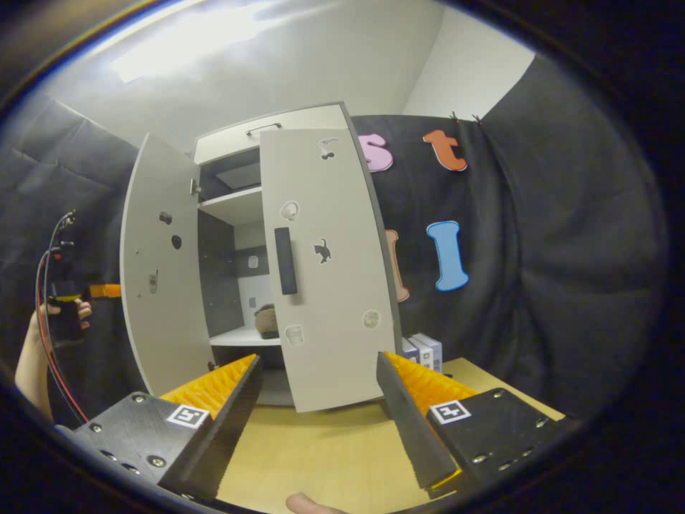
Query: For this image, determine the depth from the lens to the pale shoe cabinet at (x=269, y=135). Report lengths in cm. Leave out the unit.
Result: 43.3
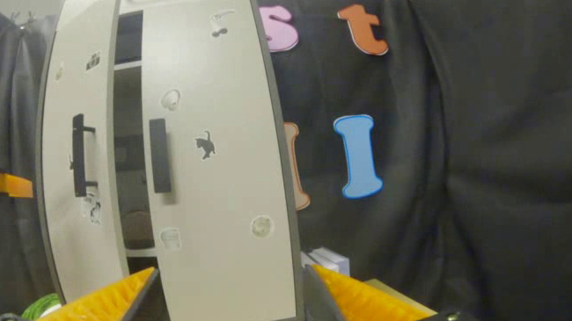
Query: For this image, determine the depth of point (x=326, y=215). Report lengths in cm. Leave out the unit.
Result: 92.5
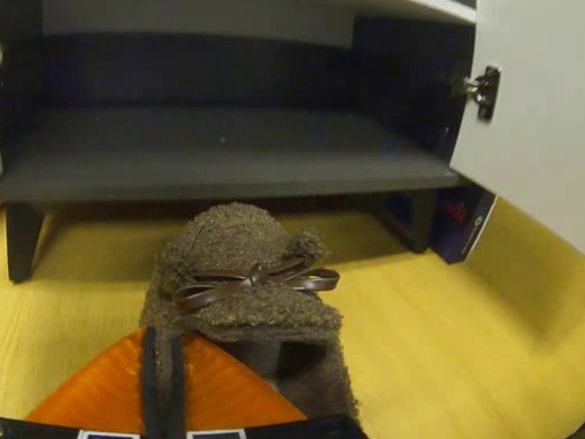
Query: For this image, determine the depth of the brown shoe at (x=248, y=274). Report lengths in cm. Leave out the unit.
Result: 16.1
